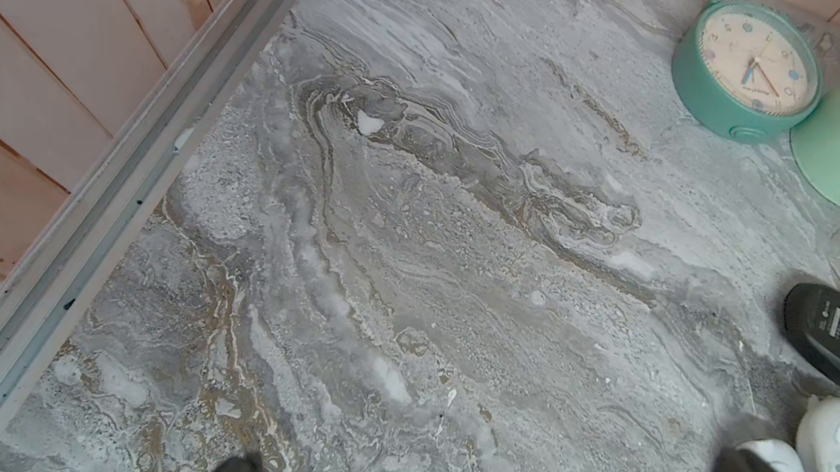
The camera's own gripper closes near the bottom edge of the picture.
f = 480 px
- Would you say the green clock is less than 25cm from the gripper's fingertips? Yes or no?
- No.
